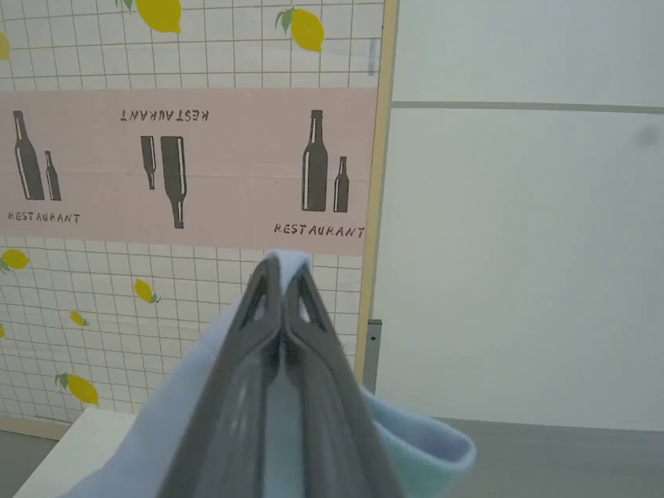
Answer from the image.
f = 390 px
nearest to cam (pixel (630,312)|pixel (170,203)): pixel (170,203)
distance from camera to pixel (565,492) (cm): 105.1
range to pixel (159,5) (cm): 61.4
pixel (429,115) depth (cm): 85.2
camera range to pixel (549,241) (cm): 95.3
depth to pixel (26,291) (cm): 81.8
pixel (26,291) distance from pixel (159,5) (cm): 71.0
